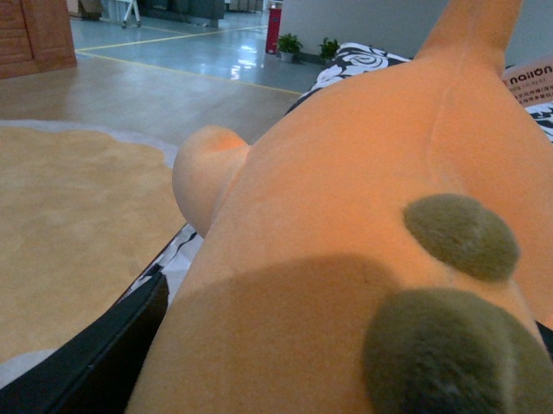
Query: Distance, the surface at 113,203 to the surface at 484,314?
Result: roughly 114.4 cm
Query: Can you tell me whether the surface at 66,360 or the surface at 33,320 is closer to the camera?
Result: Closer: the surface at 66,360
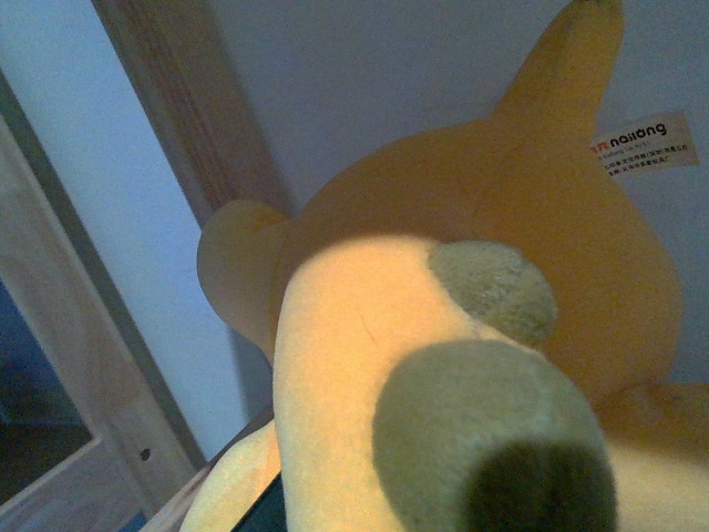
Query: Distance, the surface at 85,481 to the surface at 530,486?
Result: roughly 47.7 cm
Query: Can you tell me whether the surface at 57,361 or the surface at 524,438 is closer to the camera?
Result: Closer: the surface at 524,438
